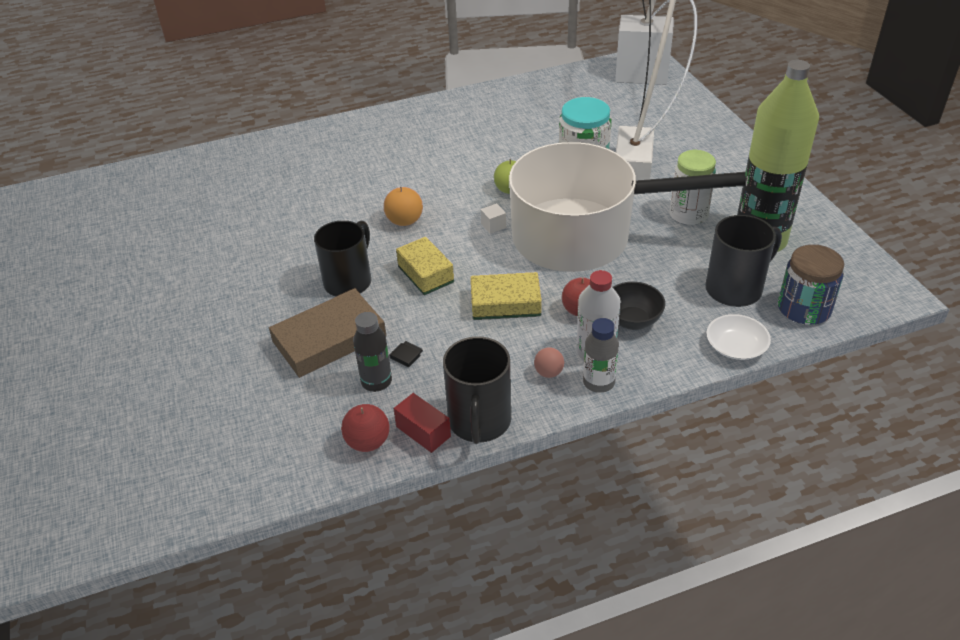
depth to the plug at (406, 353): 4.4 feet.
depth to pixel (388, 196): 5.1 feet.
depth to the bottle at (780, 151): 4.5 feet.
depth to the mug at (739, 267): 4.4 feet.
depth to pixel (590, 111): 5.2 feet.
